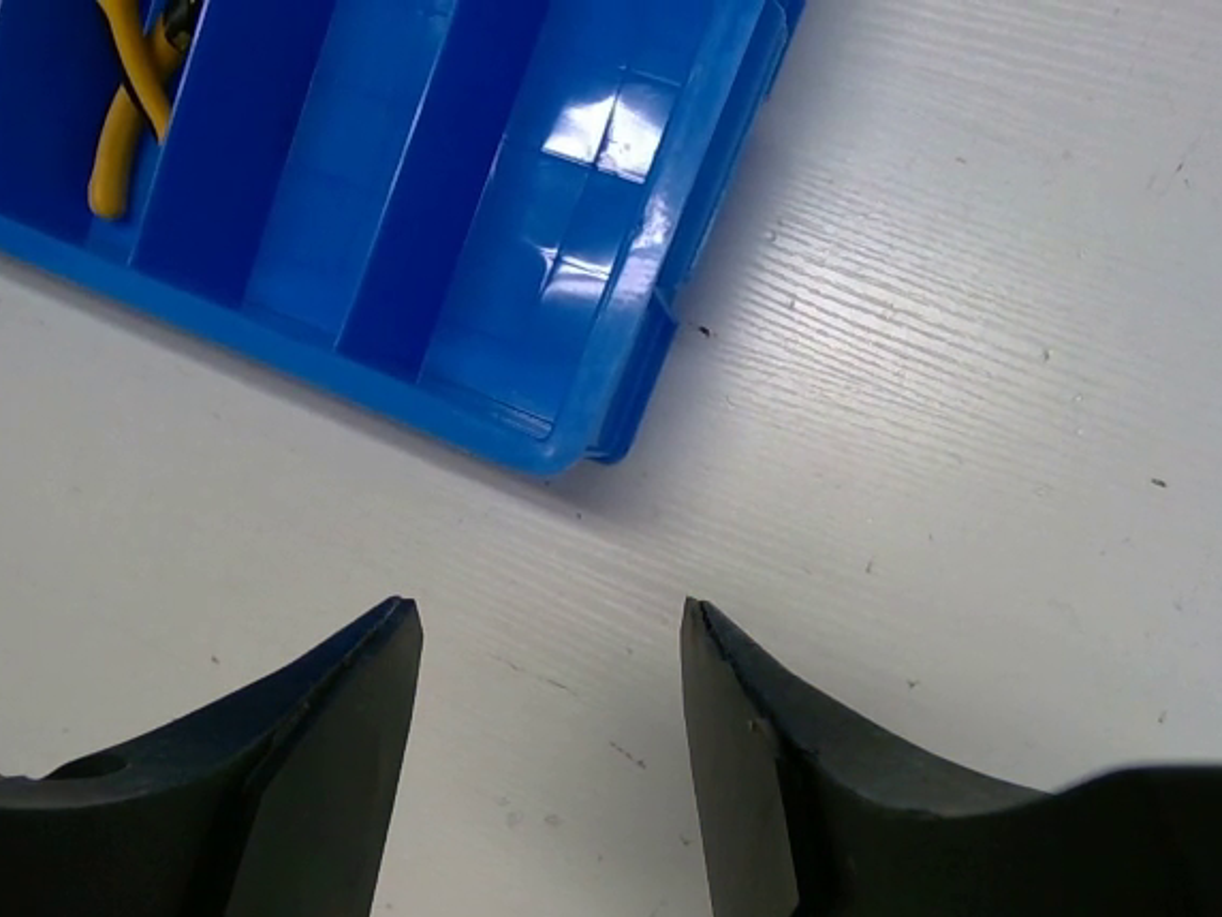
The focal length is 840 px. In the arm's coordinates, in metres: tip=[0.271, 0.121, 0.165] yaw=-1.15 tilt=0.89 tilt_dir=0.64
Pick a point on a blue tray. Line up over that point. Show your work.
Blue tray: pixel (439, 208)
Spot straight below the gripper: (680, 561)
Error right in the picture ≈ -0.079 m
Error up in the picture ≈ 0.121 m
Picture right, in the arm's axes = (cos(yaw), sin(yaw)) = (cos(-1.15), sin(-1.15)) = (0.408, -0.913)
Picture up, in the arm's axes = (-sin(yaw), cos(yaw)) = (0.913, 0.408)
Move = error right · picture right + error up · picture up = -0.079 · (0.408, -0.913) + 0.121 · (0.913, 0.408) = (0.078, 0.121) m
New position = tip + move = (0.271, 0.121) + (0.078, 0.121) = (0.349, 0.242) m
Length of the move = √(0.078² + 0.121²) = 0.144 m
Lined up already (within 0.02 m)? 0.144 ≥ 0.02, so no
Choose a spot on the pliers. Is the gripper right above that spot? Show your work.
Pliers: pixel (152, 54)
Spot straight below the gripper: (680, 561)
Error right in the picture ≈ -0.201 m
Error up in the picture ≈ 0.192 m
Picture right, in the arm's axes = (cos(yaw), sin(yaw)) = (cos(-1.15), sin(-1.15)) = (0.408, -0.913)
Picture up, in the arm's axes = (-sin(yaw), cos(yaw)) = (0.913, 0.408)
Move = error right · picture right + error up · picture up = -0.201 · (0.408, -0.913) + 0.192 · (0.913, 0.408) = (0.093, 0.262) m
New position = tip + move = (0.271, 0.121) + (0.093, 0.262) = (0.364, 0.383) m
Length of the move = √(0.093² + 0.262²) = 0.278 m
Lined up (within 0.02 m)? 0.278 ≥ 0.02, so no
